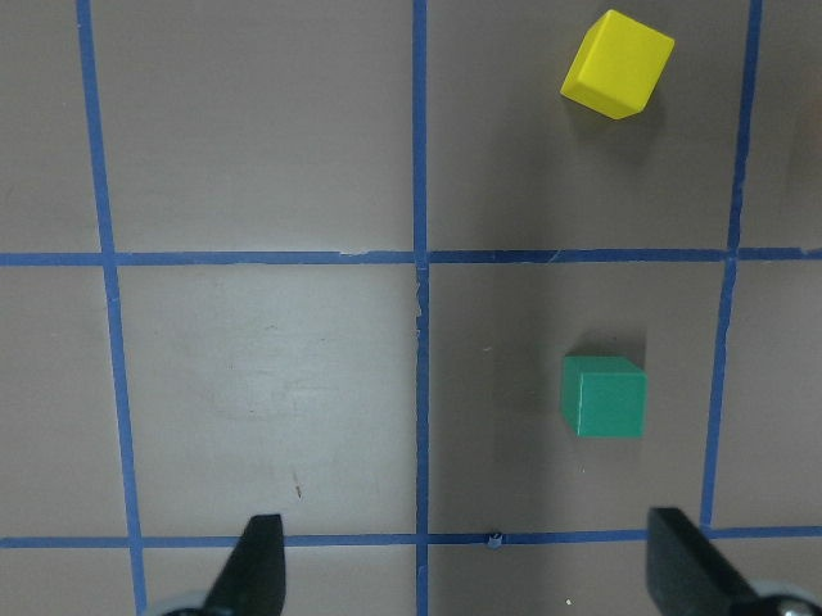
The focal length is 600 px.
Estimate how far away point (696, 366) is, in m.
0.479
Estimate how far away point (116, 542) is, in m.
0.497
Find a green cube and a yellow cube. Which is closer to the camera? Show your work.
Green cube: pixel (604, 388), depth ≈ 42.9 cm
Yellow cube: pixel (623, 54), depth ≈ 38.5 cm
Comparison: 38.5 < 42.9
Answer: yellow cube
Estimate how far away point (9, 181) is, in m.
0.441
